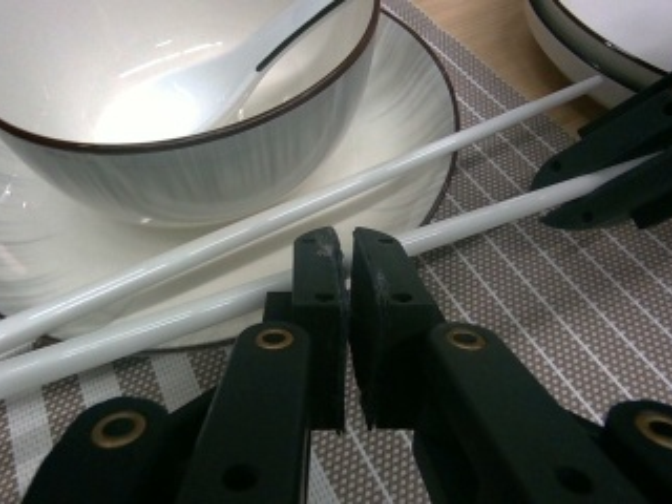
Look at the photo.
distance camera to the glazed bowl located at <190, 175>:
10.2 centimeters
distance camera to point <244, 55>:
14.0 centimeters
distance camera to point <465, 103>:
20.7 centimeters
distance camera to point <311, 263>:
9.0 centimeters
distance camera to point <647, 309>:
15.5 centimeters
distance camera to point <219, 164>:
10.2 centimeters
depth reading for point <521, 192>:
18.0 centimeters
